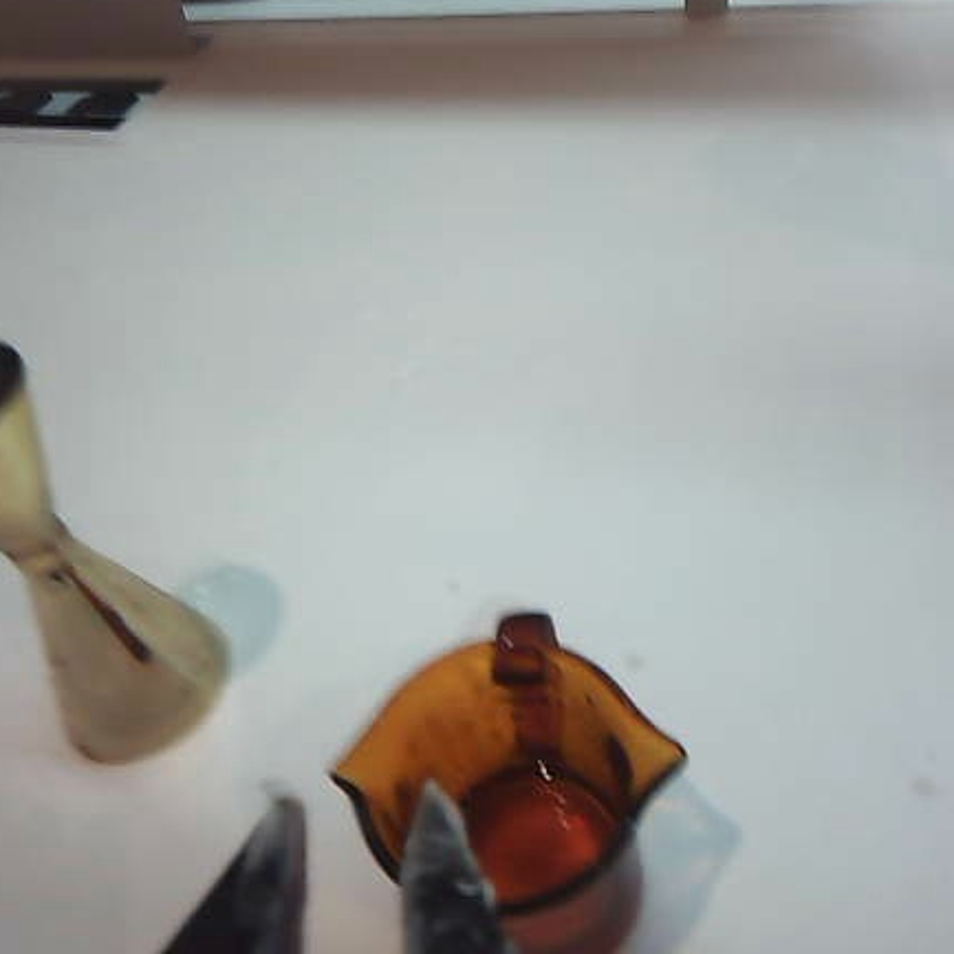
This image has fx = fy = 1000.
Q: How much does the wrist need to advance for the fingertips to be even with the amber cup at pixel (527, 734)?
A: Around 0.103 metres forward.
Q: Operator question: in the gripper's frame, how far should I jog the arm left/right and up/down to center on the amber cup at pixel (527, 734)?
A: It's 0.024 metres right and 0.107 metres down in the gripper's frame.
